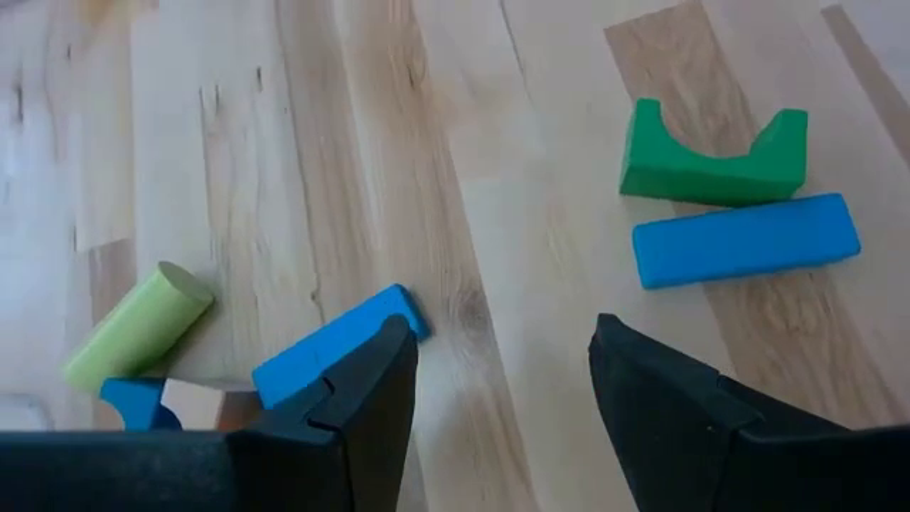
- object width the blue block at [794, 233]: 2.5 cm
- camera-to-green arch block at [668, 172] distance: 17.3 cm
- the blue block at [794, 233] measured length: 7.7 cm
- the blue block at [794, 233] distance from lens: 17.0 cm
